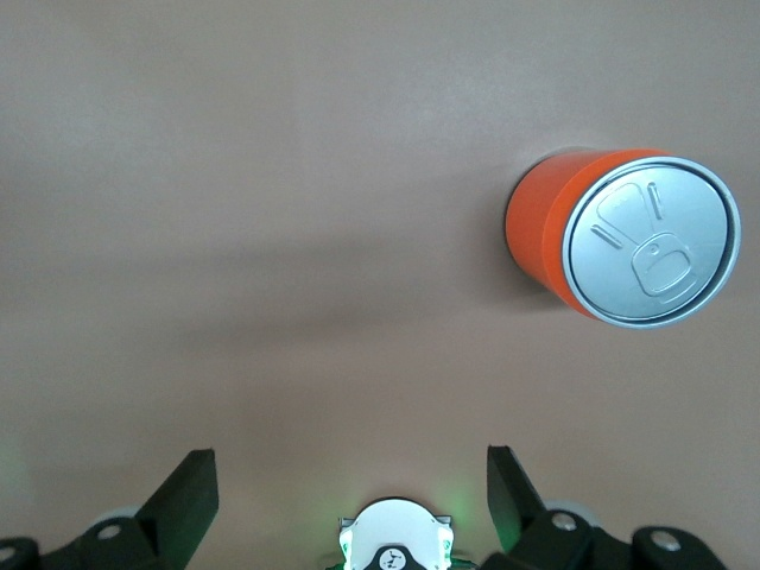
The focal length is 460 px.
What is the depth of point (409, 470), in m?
0.726
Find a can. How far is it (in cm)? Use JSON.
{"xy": [629, 232], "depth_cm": 41.9}
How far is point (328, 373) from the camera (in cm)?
68.6
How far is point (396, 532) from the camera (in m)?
0.707
